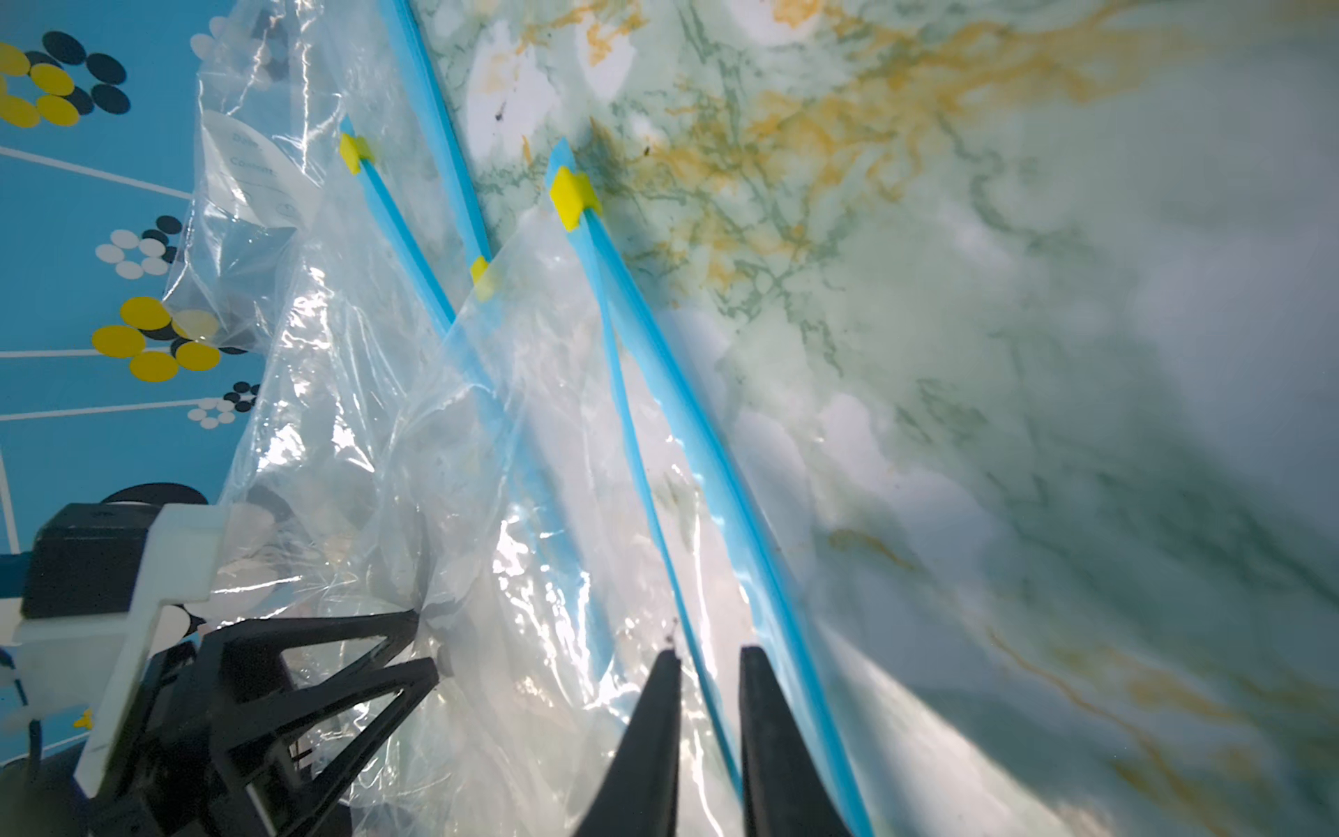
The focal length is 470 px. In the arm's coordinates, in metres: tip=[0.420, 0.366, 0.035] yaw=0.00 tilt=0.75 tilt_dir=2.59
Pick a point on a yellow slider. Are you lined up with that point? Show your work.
Yellow slider: pixel (572, 197)
Going straight down, the gripper lands at: (760, 624)
Offset right in the picture ≈ -0.058 m
Offset up in the picture ≈ 0.103 m
Picture right, in the arm's axes = (cos(yaw), sin(yaw)) = (cos(0.00), sin(0.00)) = (1.000, 0.000)
Picture up, in the arm's axes = (-sin(yaw), cos(yaw)) = (0.000, 1.000)
Move = offset right × picture right + offset up × picture up = -0.058 × (1.000, 0.000) + 0.103 × (0.000, 1.000) = (-0.058, 0.103) m
Target = tip + move = (0.420, 0.366) + (-0.058, 0.103) = (0.362, 0.469) m
Length of the move = √((-0.058)² + 0.103²) = 0.118 m
Lined up (within 0.02 m)? 0.118 ≥ 0.02, so no
